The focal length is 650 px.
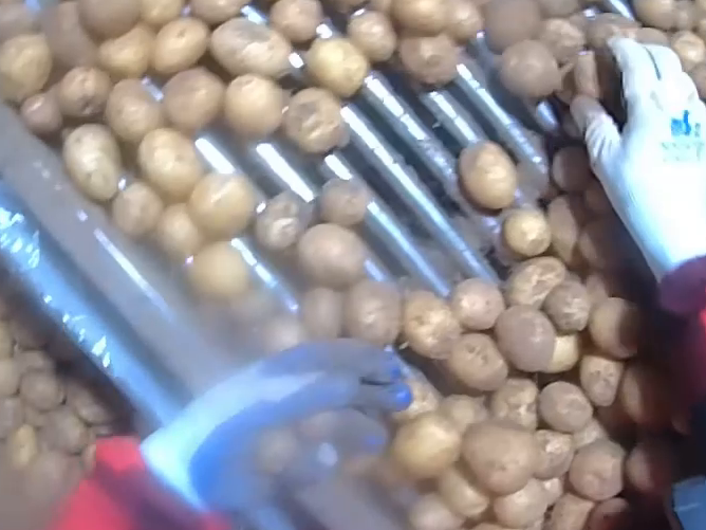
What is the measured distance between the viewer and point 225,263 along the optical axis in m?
0.433

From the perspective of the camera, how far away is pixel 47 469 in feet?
2.063

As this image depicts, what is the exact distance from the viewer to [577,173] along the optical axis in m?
0.457

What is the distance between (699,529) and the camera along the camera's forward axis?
0.996ft

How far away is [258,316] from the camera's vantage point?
444 mm

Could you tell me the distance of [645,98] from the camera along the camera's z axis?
36.5cm

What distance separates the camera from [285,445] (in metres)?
0.366

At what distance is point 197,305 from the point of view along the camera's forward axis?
1.445 ft
